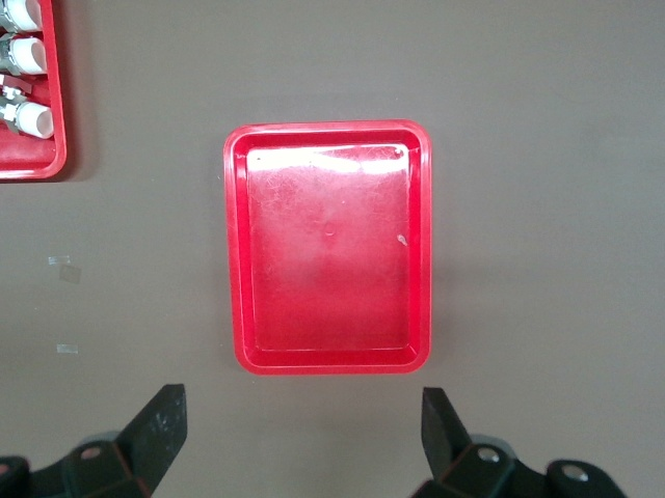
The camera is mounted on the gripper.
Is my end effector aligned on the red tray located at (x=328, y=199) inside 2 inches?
no
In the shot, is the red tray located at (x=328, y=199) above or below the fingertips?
above
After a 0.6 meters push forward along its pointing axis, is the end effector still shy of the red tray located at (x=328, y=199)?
no
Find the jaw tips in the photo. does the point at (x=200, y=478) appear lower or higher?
lower
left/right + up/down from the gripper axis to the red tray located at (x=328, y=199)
0.2 inches right, 3.3 inches up
